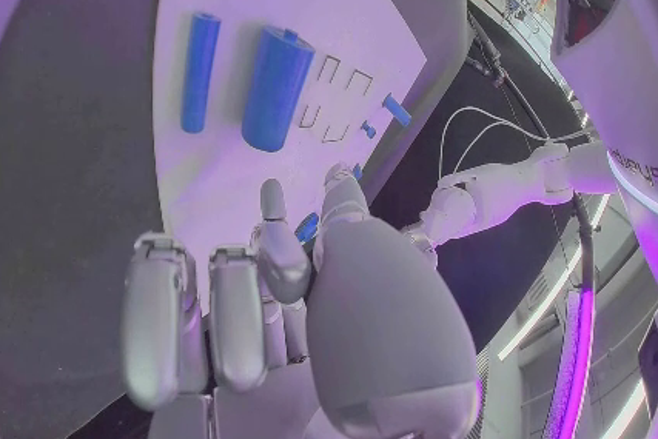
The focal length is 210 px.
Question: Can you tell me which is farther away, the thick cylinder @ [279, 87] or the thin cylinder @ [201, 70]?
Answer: The thick cylinder

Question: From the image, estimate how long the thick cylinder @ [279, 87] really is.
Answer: 6.0cm

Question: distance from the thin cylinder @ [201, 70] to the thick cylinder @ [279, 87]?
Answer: 4.3cm

